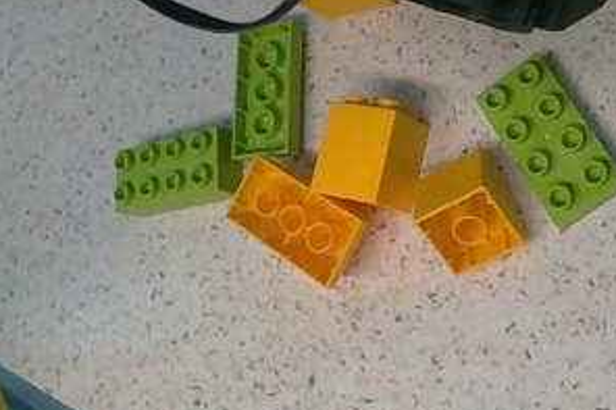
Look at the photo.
**To stack the green lego seen at <558, 150> on top of the orange lego seen at <375, 140>, which way across the picture must the green lego seen at <558, 150> be moved, right or left?**
Left.

**Is it wrong to say that the green brick seen at <175, 171> sits left of the orange lego seen at <375, 140> from the camera's point of view?**
No.

**If the image centre were the origin and the x-axis pointed left, would the green brick seen at <175, 171>'s x value be positive or negative?**
Positive.

